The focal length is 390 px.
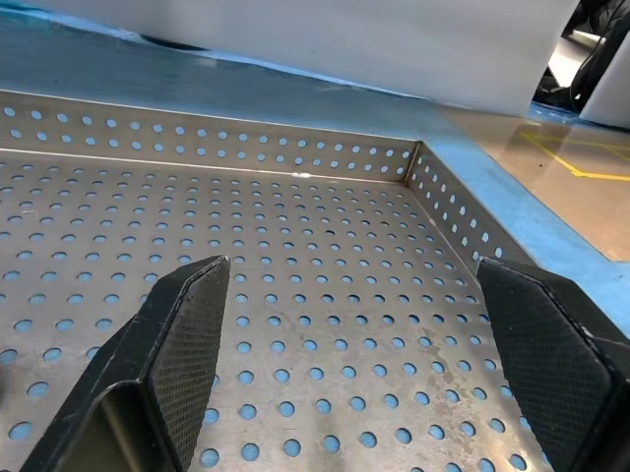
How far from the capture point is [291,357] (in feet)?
0.558

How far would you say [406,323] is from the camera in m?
0.200

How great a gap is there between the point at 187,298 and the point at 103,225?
16.9cm

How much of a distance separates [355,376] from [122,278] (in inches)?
4.74

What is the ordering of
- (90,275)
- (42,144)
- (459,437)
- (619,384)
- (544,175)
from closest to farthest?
(619,384), (459,437), (90,275), (42,144), (544,175)

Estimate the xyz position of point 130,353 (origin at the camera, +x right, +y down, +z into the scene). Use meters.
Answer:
(-0.028, 0.019, 0.061)

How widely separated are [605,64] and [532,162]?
1.476 feet

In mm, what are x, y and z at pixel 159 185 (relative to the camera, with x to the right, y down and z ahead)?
(-97, -33, 256)

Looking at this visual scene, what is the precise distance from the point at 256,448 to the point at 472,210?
0.198m

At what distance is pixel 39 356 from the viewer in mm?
148

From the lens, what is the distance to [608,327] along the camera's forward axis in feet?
0.211

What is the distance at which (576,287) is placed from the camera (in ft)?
0.245

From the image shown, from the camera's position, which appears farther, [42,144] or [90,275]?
[42,144]

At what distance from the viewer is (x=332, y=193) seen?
0.293 metres

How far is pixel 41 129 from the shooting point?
260 millimetres

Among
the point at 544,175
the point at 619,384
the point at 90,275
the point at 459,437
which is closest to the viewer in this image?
the point at 619,384

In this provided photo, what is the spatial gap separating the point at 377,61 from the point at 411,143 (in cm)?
32.1

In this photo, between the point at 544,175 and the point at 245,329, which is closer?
the point at 245,329

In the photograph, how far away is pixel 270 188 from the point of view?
0.929 feet

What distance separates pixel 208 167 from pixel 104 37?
0.397 meters

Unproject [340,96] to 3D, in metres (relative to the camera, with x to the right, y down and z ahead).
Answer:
(0.045, -0.187, 0.524)

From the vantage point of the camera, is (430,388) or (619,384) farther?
(430,388)

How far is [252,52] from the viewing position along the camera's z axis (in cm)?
56.2
